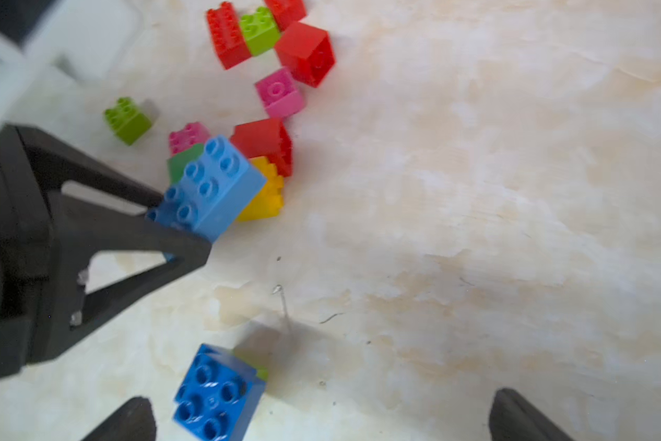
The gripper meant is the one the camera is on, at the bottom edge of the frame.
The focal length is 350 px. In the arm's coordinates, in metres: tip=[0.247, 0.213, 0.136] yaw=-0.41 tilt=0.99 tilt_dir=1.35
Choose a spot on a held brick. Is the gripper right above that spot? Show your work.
Held brick: pixel (214, 186)
Going straight down, the gripper lands at: (383, 417)
Error right in the image: about -0.068 m
Error up in the image: about 0.097 m
Image right, in the arm's axes = (cos(yaw), sin(yaw)) = (cos(-0.41), sin(-0.41)) = (0.917, -0.399)
Image up, in the arm's axes = (-sin(yaw), cos(yaw)) = (0.399, 0.917)
Move = error right * image right + error up * image up = -0.068 * (0.917, -0.399) + 0.097 * (0.399, 0.917) = (-0.024, 0.116) m
New position = tip + move = (0.247, 0.213) + (-0.024, 0.116) = (0.223, 0.329) m
Distance to move = sqrt((-0.024)^2 + 0.116^2) = 0.118 m
Lined up (within 0.02 m)? 0.118 >= 0.02, so no
